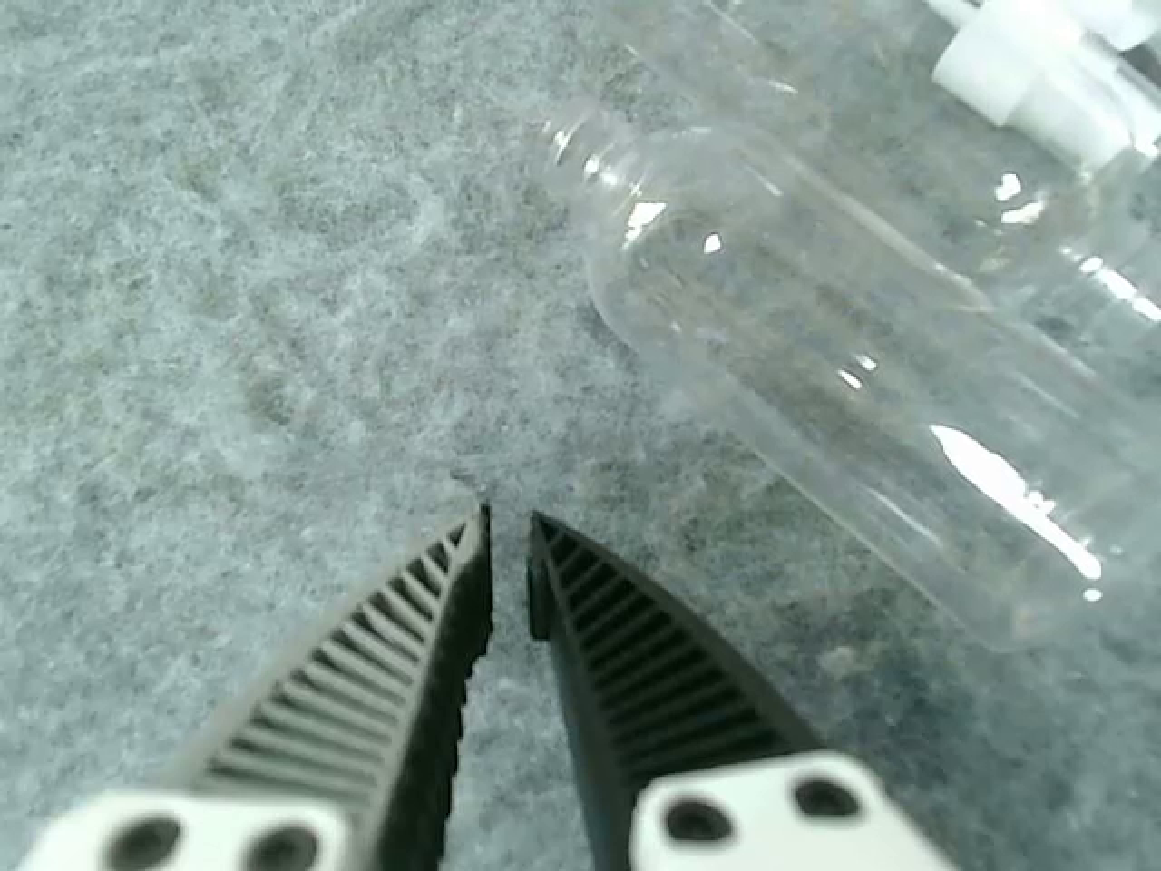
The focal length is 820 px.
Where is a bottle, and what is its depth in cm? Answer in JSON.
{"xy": [933, 425], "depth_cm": 14.2}
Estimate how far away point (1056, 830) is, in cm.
12.7
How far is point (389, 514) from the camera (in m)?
0.151
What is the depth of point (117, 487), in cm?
15.9
